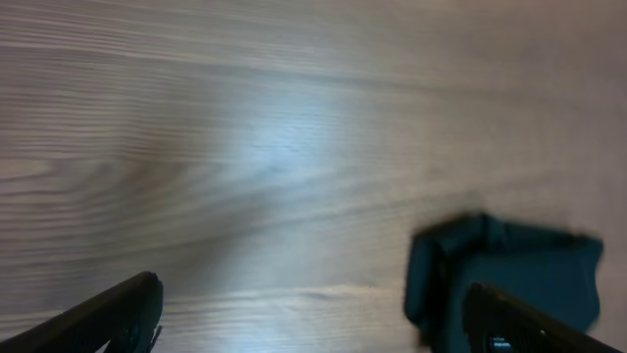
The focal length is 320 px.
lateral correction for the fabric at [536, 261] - Right.
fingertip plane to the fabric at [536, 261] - 189 millimetres.
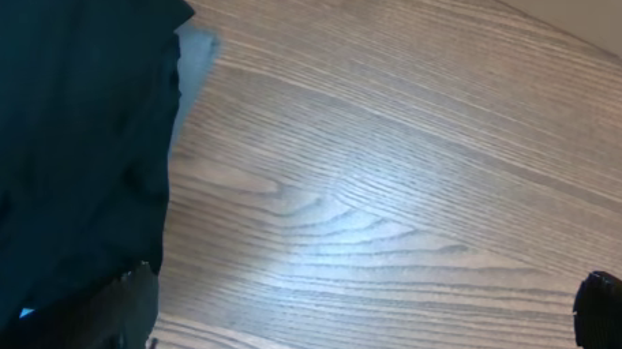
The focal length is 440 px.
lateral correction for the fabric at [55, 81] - Left.
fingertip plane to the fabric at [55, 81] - 132 millimetres.
